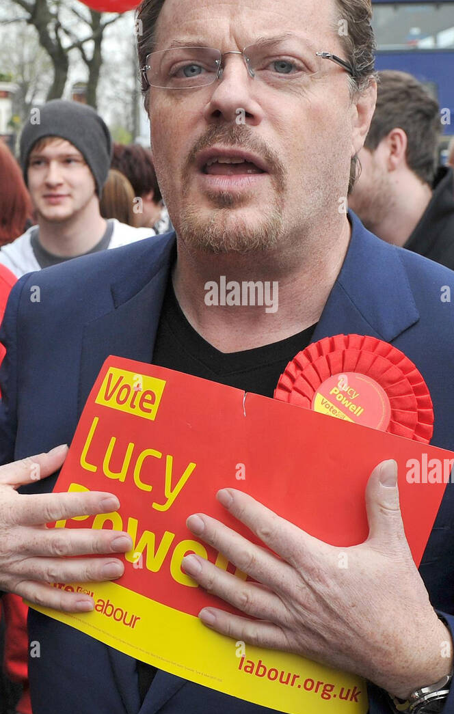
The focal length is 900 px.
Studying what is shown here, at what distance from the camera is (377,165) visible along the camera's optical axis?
4.05 m

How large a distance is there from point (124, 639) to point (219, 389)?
45 centimetres

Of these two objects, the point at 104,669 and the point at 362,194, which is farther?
the point at 362,194

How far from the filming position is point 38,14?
18.2 m

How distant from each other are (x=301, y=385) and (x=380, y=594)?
365 mm

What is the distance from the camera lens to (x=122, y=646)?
1546 mm

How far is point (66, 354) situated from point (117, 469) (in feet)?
1.20

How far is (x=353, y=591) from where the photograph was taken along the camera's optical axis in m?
1.36

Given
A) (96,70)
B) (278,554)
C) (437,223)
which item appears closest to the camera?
(278,554)

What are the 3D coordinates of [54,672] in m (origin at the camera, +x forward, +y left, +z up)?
(1.68, 0.32, -0.58)

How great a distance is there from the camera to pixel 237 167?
1.65 meters

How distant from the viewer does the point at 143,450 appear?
158 centimetres

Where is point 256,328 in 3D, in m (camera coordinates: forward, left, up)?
(1.79, -0.06, 0.06)

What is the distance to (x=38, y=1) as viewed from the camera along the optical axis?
18.0 meters

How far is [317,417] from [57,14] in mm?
19038

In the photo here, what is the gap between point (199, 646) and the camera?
4.87ft

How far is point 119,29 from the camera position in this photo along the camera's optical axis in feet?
64.5

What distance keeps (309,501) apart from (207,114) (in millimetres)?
731

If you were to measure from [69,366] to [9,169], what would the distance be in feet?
8.39

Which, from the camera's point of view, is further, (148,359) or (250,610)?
(148,359)

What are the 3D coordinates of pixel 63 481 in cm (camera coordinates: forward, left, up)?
(164, 30, -23)

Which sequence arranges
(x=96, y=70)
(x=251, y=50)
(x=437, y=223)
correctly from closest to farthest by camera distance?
(x=251, y=50)
(x=437, y=223)
(x=96, y=70)

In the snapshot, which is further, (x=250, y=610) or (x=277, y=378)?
(x=277, y=378)
